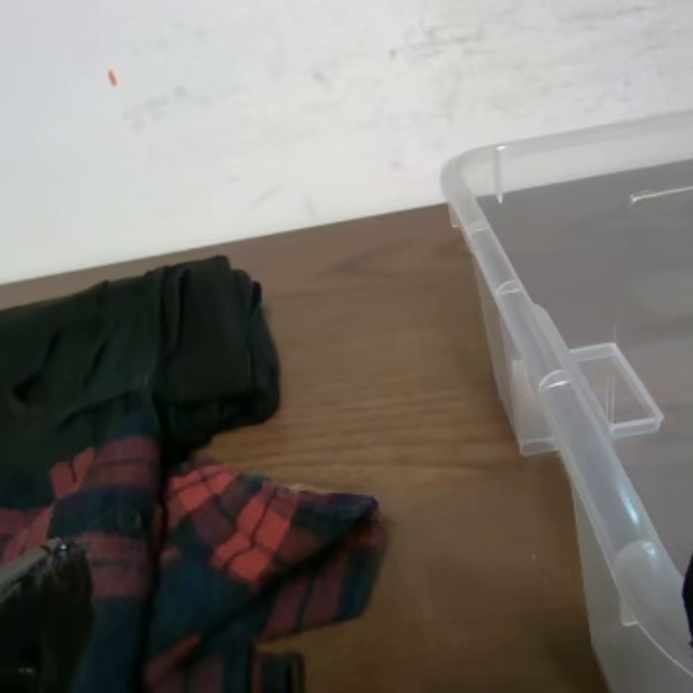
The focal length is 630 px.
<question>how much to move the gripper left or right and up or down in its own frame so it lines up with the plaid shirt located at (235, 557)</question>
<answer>2.1 inches left, then 4.4 inches down</answer>
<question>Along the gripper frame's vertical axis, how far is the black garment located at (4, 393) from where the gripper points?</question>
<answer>5.1 inches down</answer>
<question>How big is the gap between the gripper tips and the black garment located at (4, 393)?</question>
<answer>around 15.2 inches</answer>
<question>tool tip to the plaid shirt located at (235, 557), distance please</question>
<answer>around 6.6 inches</answer>
